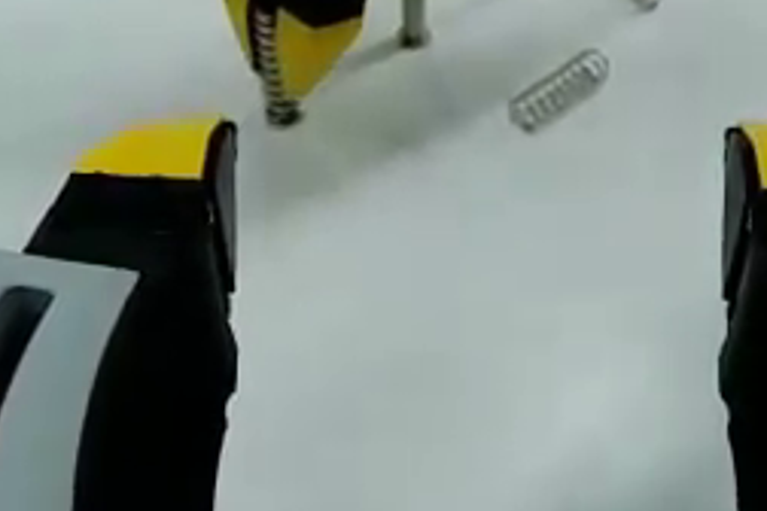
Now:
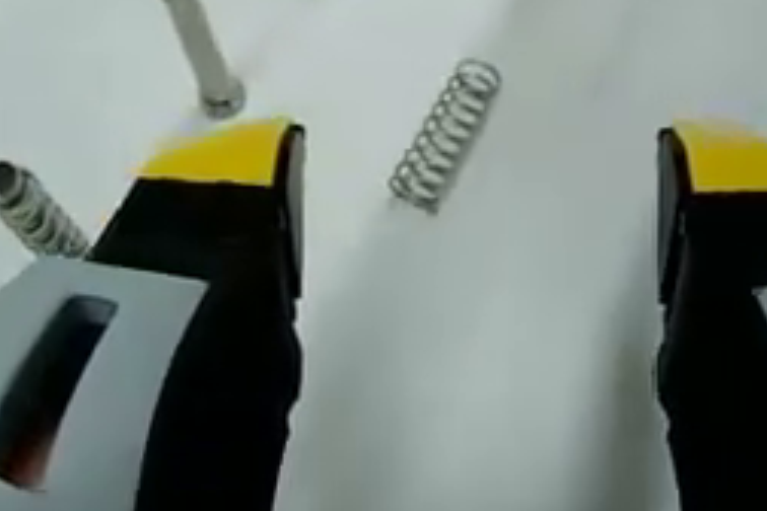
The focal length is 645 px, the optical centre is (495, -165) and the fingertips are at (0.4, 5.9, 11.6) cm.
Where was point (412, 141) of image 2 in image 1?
[532, 89]
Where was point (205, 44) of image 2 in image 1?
out of view
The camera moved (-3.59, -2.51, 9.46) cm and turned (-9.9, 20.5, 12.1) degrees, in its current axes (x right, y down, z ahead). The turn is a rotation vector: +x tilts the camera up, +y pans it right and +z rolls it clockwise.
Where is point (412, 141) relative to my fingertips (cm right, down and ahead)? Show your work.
Match in image 1: (532, 89)
Lens distortion: noticeable, but triangulation still works here
Without the rotation = (532, 89) rotated by (9.9, -20.5, -12.1) degrees = (342, -16)
Disparity in y = -16 - 141 = -157 px
Pixels from centre = -16 - (-165) = 149 px
Depth = (focal length * move down - pixels from centre * move ahead) / disparity = (645 * (-2.51) - 149 * 9.46) / (-157) = (-1618.95 - 1409.54) / (-157) = -3028.49 / (-157) = 19.3 cm
Right of the camera ≈ -2.7 cm
Down from the camera ≈ 10.0 cm
Offset = (right, down, depth) - fingertips = (-2.7, 10.0, 19.3) - (0.4, 5.9, 11.6) = (-3.1, 4.1, 7.7) cm
Between the fingers? no
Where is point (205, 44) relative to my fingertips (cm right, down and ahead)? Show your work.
Match in image 1: out of view, so can't triangulate
Estimated depth ≈ 17.9 cm
Right of the camera ≈ -9.0 cm
Down from the camera ≈ 6.5 cm
Offset = (right, down, depth) - fingertips = (-9.0, 6.5, 17.9) - (0.4, 5.9, 11.6) = (-9.4, 0.6, 6.3) cm
Between the fingers? no
